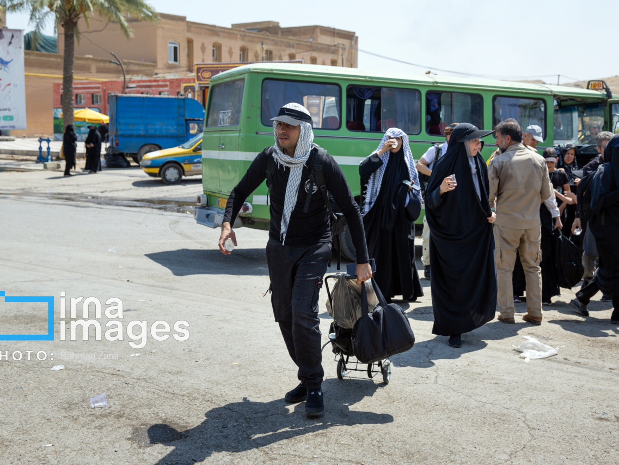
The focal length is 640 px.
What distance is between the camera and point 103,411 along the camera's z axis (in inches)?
151

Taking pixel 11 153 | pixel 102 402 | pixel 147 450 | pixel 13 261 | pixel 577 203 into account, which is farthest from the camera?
pixel 11 153

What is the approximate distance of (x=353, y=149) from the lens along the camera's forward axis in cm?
923

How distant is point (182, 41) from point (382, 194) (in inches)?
2006

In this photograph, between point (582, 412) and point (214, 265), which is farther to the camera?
point (214, 265)

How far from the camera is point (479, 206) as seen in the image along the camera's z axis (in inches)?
210

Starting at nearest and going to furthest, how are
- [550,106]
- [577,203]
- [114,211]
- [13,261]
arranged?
[577,203], [13,261], [550,106], [114,211]

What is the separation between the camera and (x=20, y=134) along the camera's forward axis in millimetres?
48283

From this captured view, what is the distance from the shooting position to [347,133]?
9.23m

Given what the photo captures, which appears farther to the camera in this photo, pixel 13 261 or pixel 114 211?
pixel 114 211

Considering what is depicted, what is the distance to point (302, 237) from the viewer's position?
3.85 m

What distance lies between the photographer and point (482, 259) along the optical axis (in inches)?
212

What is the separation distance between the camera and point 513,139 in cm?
594

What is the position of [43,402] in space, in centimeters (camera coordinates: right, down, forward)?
(-162, 103, 393)

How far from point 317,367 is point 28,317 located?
3.19m

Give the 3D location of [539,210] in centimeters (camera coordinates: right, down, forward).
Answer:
(228, -22, 632)

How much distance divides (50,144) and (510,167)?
3849 cm

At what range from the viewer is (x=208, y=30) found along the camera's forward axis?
2151 inches

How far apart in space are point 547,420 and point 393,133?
3131mm

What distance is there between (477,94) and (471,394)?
663cm

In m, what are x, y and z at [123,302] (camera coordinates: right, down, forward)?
(-1.82, 0.69, 6.33)

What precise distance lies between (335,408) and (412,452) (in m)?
0.71

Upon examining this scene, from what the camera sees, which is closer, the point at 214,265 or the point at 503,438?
the point at 503,438
